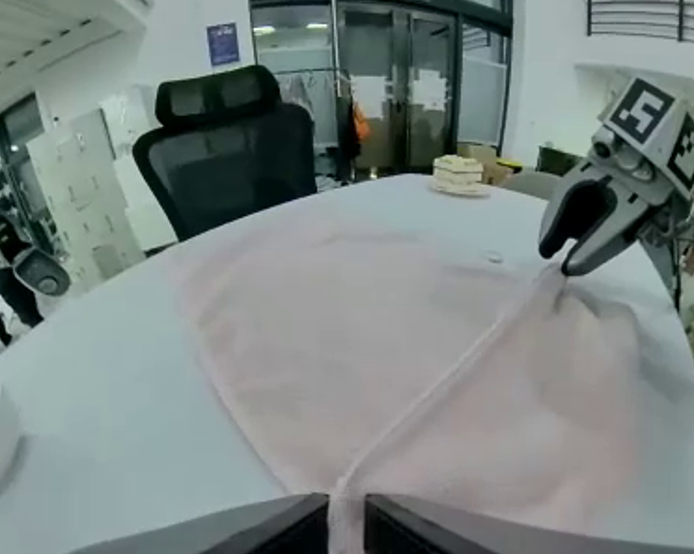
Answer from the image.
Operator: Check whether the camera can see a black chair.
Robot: yes
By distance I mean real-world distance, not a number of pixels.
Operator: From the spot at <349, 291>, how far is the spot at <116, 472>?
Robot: around 23.8 centimeters
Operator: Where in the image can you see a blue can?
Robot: I can't find the blue can in this picture.
